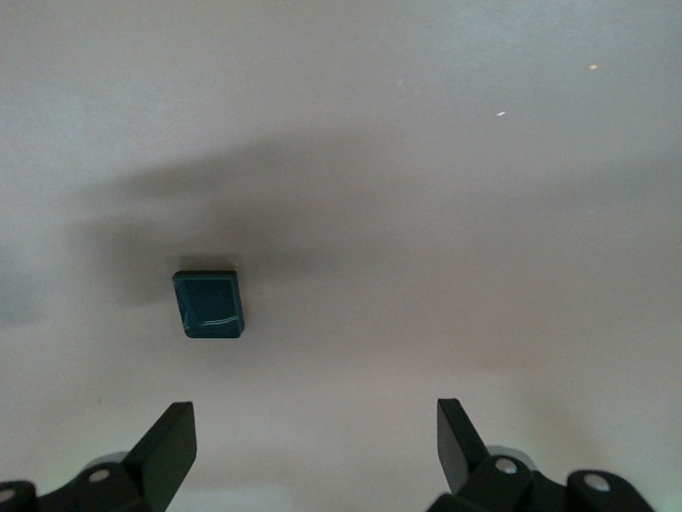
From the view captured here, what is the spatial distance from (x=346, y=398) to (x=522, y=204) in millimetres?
316

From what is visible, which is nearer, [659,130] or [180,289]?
[659,130]

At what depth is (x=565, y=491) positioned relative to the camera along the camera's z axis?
10.0 centimetres

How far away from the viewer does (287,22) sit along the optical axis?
0.372 metres

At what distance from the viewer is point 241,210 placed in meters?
0.446

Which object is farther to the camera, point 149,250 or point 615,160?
point 149,250

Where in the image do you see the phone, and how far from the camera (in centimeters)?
(208,304), 47.4 centimeters

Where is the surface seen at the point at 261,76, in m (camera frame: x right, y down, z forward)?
(-0.078, -0.173, 0.391)

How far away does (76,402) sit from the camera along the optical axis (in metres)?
0.580

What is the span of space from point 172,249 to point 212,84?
18.7 centimetres

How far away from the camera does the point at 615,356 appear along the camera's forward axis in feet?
1.540

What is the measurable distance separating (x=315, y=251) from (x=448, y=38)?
0.242 m

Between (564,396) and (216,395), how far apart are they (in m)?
0.441

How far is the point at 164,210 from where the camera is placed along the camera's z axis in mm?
454

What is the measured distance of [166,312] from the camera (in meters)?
0.505

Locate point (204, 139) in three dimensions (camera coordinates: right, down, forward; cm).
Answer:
(-14.2, -12.1, 42.0)

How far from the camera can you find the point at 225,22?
1.235 feet
